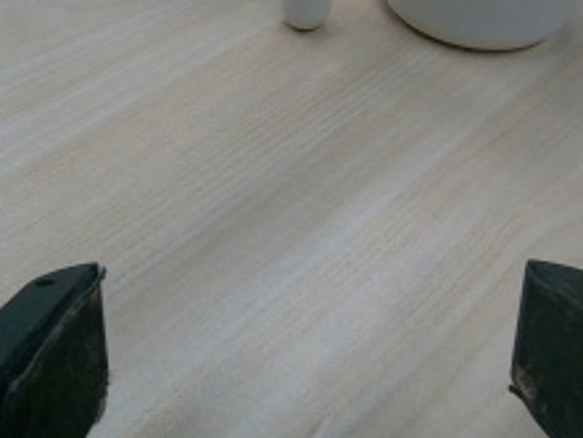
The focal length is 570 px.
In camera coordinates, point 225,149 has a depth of 17.3 cm.
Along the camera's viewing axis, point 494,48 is 20.9 cm out.
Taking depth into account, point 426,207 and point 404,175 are 1.3 cm apart.
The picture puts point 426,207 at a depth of 16.5 cm.
